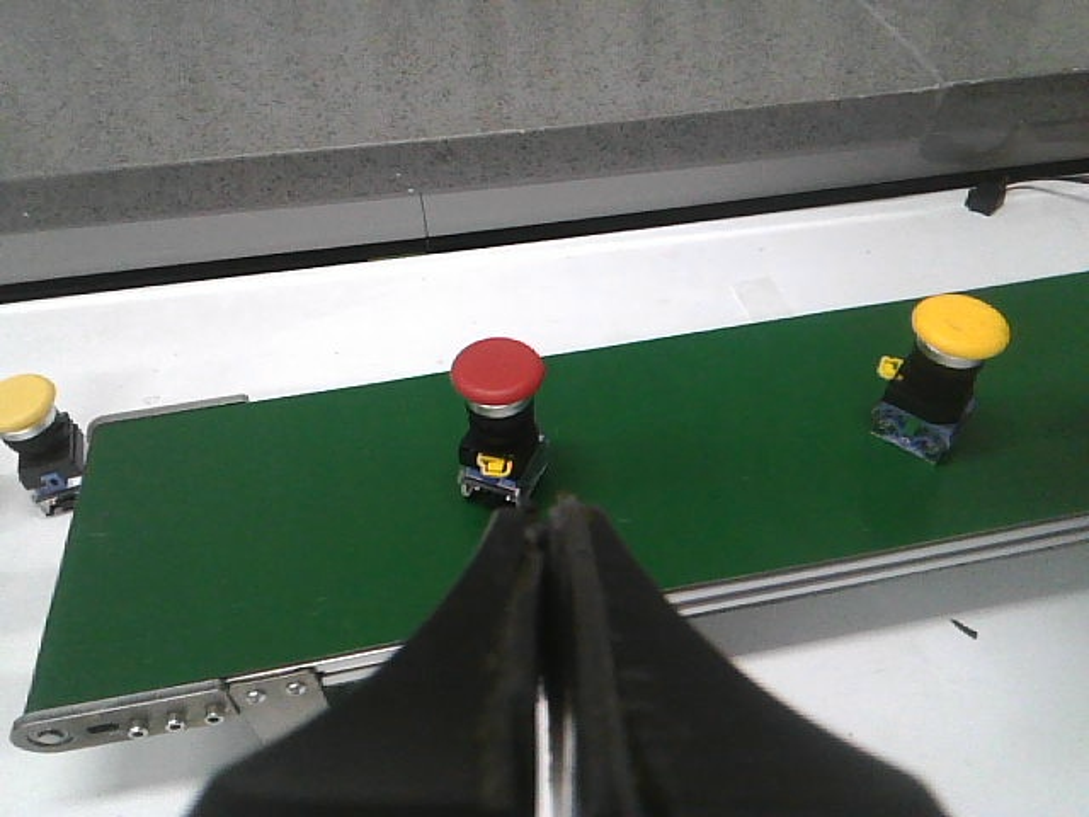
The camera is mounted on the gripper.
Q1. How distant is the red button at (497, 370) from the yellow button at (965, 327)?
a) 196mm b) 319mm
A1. a) 196mm

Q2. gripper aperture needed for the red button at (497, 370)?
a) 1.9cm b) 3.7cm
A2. b) 3.7cm

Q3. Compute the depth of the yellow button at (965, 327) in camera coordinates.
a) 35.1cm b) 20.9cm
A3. a) 35.1cm

